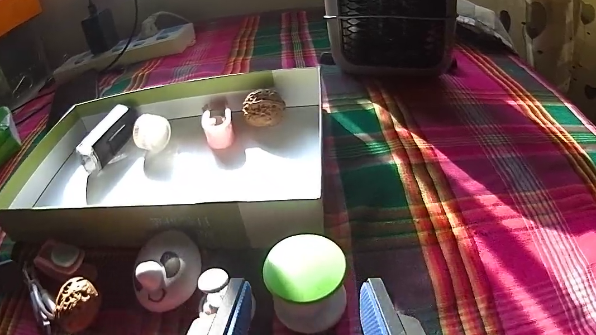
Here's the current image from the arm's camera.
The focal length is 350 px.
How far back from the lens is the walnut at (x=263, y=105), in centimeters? 24.3 centimeters or so.
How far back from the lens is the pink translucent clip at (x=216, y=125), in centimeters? 24.5 centimeters or so.
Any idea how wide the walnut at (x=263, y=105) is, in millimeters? It measures about 32 millimeters.
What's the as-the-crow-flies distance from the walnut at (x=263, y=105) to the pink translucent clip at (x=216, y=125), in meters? Estimated: 0.038 meters.
